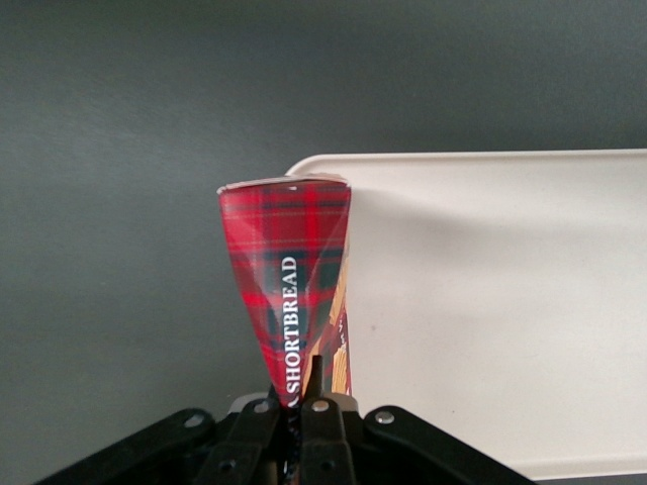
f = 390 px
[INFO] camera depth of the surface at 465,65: 268 millimetres.
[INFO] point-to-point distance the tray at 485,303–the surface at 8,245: 349 millimetres.
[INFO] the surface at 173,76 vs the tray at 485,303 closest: The surface at 173,76.
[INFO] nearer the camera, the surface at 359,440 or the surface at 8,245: The surface at 359,440.
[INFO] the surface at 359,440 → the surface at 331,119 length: 215 millimetres.
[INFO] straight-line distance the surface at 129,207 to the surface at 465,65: 253 millimetres.
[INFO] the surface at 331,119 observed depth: 270 millimetres.
